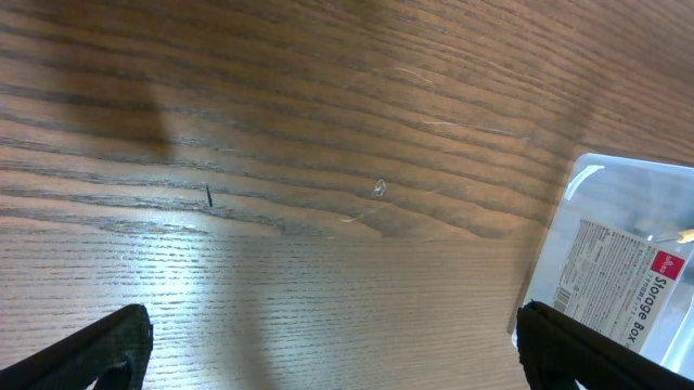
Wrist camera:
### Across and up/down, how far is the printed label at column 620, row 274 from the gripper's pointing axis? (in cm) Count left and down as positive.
(-16.4, 6.2)

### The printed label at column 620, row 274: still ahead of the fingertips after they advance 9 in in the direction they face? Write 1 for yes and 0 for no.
0

